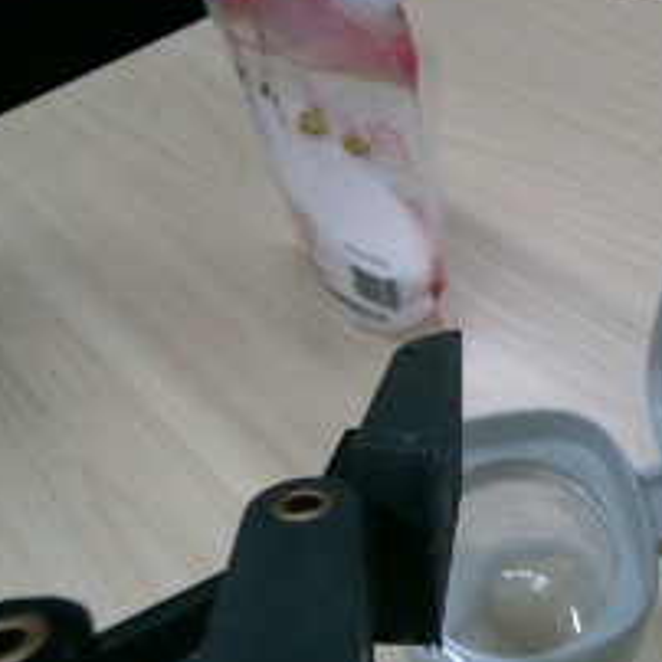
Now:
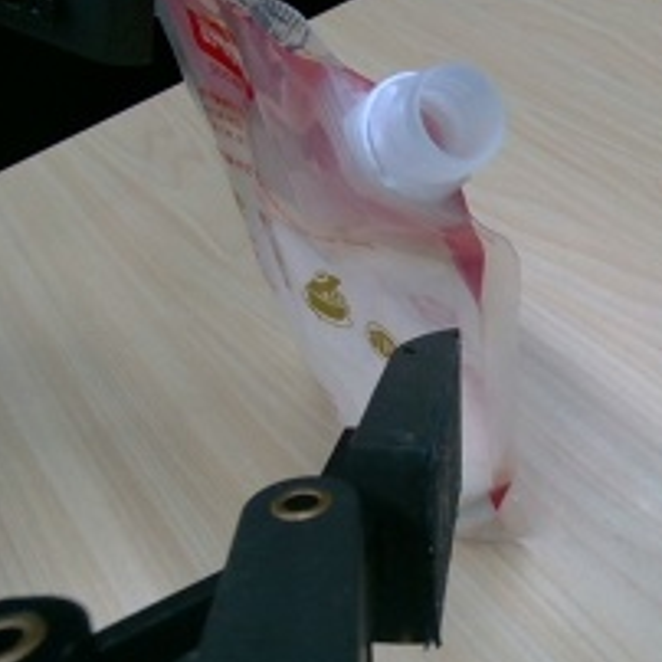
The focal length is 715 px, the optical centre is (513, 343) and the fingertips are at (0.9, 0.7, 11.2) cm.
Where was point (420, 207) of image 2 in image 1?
[378, 19]
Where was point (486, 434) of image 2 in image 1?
[425, 227]
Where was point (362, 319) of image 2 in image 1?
[338, 131]
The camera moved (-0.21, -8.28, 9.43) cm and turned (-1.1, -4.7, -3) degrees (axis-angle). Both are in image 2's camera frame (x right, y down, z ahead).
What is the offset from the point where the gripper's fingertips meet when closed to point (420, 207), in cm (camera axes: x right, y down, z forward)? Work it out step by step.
Match in image 1: (378, 19)
Lens distortion: small
With the camera's turn undone = (378, 19) rotated by (1.1, 4.7, 3) degrees = (454, 1)
Shift in y = 1 − 207 = -206 px
Pixels from centre = 1 − 343 = -342 px
Depth = (focal length × move down − pixels from centre × move ahead) ÷ shift = (715 × (-8.28) − (-342) × 9.43) ÷ (-206) = (-5920.2 − (-3225.06)) ÷ (-206) = -2695.14 ÷ (-206) = 13.1 cm
Right of the camera = (x − centre x) × depth ÷ focal length = (420 − 513) × 13.1 ÷ 715 = -1.7 cm
Down from the camera = (y − centre y) × depth ÷ focal length = (207 − 343) × 13.1 ÷ 715 = -2.5 cm
Offset = (right, down, depth) − fingertips = (-1.7, -2.5, 13.1) − (0.9, 0.7, 11.2) = (-2.6, -3.2, 1.9) cm
If I closed now, would that point be between the fingertips? no
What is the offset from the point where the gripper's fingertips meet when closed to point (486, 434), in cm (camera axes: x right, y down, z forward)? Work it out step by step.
Match in image 1: (425, 227)
Lens distortion: small
With the camera's turn undone = (425, 227) rotated by (1.1, 4.7, 3) degrees = (490, 211)
Shift in y = 211 − 434 = -223 px
Pixels from centre = 211 − 343 = -132 px
Depth = (focal length × move down − pixels from centre × move ahead) ÷ shift = (715 × (-8.28) − (-132) × 9.43) ÷ (-223) = (-5920.2 − (-1244.76)) ÷ (-223) = -4675.44 ÷ (-223) = 21.0 cm
Right of the camera = (x − centre x) × depth ÷ focal length = (486 − 513) × 21.0 ÷ 715 = -0.8 cm
Down from the camera = (y − centre y) × depth ÷ focal length = (434 − 343) × 21.0 ÷ 715 = 2.7 cm
Offset = (right, down, depth) − fingertips = (-0.8, 2.7, 21.0) − (0.9, 0.7, 11.2) = (-1.7, 2.0, 9.8) cm
If I closed now, would that point be between the fingertips? no
